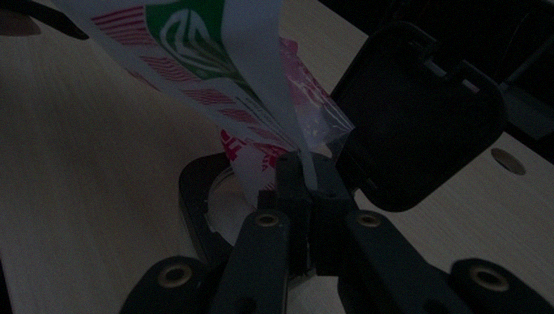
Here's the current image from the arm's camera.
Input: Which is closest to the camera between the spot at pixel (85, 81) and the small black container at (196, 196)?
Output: the small black container at (196, 196)
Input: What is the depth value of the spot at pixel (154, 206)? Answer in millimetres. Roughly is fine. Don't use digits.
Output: two hundred eleven millimetres
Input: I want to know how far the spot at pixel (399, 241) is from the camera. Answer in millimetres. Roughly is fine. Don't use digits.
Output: sixty-three millimetres
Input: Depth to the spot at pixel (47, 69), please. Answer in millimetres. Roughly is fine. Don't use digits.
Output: two hundred seventy-three millimetres
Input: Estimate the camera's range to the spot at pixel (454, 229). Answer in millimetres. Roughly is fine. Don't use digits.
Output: two hundred seventy-eight millimetres
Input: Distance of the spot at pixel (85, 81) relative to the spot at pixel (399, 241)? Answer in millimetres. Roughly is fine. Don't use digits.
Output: three hundred sixteen millimetres
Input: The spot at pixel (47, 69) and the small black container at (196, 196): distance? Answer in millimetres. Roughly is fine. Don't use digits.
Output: two hundred fifty-four millimetres
